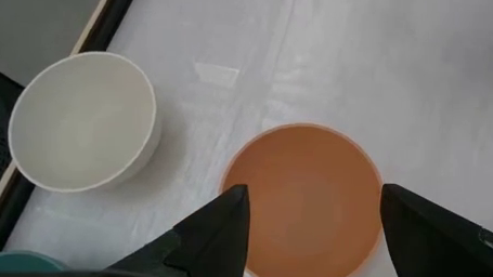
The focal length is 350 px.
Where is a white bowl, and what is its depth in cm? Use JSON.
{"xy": [86, 126], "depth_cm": 40.5}
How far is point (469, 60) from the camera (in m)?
0.439
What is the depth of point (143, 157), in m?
0.351
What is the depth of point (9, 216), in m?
0.384
